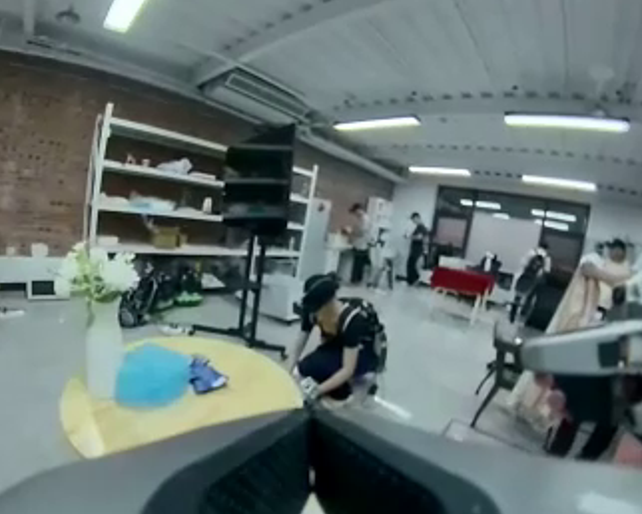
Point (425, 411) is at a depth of 1.94m.
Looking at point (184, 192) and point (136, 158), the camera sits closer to point (136, 158).
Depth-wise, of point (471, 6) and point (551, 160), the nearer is point (471, 6).
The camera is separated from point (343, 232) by 6.03m.
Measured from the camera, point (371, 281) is 5.97m away.
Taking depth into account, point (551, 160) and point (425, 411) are 4.74m apart.
